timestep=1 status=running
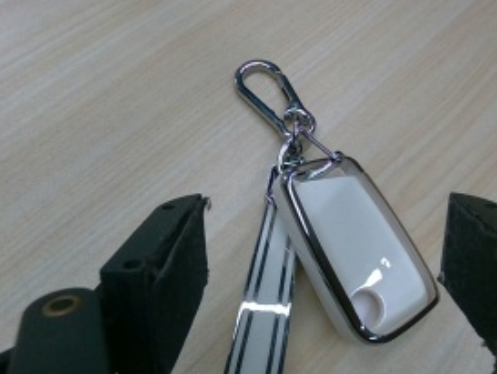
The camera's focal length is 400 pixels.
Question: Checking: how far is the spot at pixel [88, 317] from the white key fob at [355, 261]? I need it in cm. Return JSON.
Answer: {"result_cm": 9.1}

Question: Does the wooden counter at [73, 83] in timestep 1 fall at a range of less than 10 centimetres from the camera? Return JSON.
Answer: {"result": false}

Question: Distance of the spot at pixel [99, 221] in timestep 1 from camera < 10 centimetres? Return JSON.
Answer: {"result": false}

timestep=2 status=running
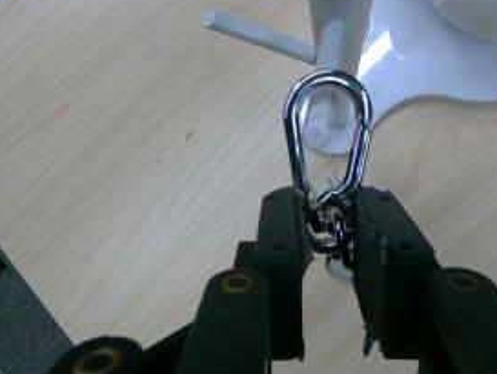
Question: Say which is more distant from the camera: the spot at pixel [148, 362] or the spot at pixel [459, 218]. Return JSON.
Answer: {"result": "spot at pixel [459, 218]"}

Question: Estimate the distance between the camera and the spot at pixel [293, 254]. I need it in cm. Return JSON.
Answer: {"result_cm": 7.7}

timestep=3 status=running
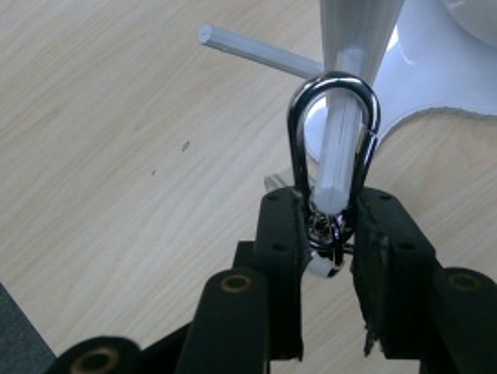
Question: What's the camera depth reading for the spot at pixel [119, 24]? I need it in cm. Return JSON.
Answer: {"result_cm": 33.5}

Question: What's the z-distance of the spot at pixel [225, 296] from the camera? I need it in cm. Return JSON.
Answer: {"result_cm": 6.9}

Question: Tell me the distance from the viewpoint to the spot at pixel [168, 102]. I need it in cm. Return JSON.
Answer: {"result_cm": 32.3}

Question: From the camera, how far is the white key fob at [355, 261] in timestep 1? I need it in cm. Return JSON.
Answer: {"result_cm": 13.2}

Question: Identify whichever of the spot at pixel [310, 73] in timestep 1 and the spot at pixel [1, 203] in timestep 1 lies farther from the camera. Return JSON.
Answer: {"result": "spot at pixel [310, 73] in timestep 1"}

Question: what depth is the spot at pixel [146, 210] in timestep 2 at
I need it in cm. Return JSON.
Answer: {"result_cm": 34.2}

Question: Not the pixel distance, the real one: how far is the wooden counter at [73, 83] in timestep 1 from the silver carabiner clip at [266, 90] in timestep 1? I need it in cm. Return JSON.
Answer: {"result_cm": 8.2}

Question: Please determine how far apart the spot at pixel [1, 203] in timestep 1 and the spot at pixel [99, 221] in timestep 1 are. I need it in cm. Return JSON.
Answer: {"result_cm": 3.6}

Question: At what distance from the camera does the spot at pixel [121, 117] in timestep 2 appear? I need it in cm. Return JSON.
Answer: {"result_cm": 35.2}

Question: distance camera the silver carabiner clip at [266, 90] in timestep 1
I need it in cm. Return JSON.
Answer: {"result_cm": 17.8}

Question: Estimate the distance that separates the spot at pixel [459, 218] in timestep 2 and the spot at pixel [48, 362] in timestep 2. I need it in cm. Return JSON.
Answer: {"result_cm": 120.3}

